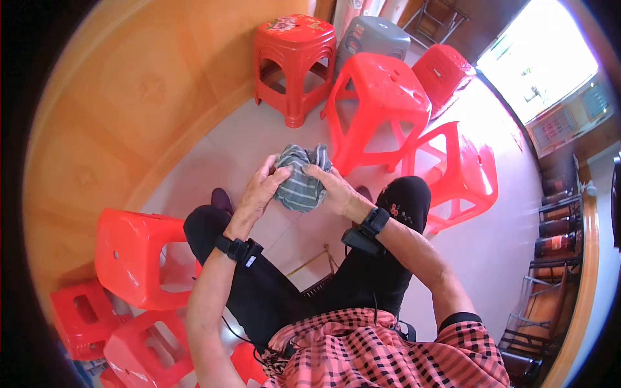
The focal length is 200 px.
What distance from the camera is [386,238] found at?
14.13 inches

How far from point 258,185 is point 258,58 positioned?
28.05 inches

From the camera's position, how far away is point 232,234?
0.299 meters

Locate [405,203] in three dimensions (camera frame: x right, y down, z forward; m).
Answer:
(0.176, 0.001, 0.412)

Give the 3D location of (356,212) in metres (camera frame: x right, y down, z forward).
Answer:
(0.057, 0.019, 0.360)

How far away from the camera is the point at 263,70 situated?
0.880m

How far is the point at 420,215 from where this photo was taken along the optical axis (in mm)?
388

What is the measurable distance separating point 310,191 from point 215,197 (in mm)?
627

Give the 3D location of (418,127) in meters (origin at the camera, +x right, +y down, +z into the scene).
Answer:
(0.345, -0.277, 0.643)

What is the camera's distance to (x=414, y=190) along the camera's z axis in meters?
0.408

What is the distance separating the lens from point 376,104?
552 millimetres

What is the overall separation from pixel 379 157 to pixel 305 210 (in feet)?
1.823

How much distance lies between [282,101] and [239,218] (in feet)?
2.281

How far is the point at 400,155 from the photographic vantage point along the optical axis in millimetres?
829

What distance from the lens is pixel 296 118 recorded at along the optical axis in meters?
0.901

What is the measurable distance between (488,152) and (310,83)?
34.26 inches

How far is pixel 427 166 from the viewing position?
0.992 meters
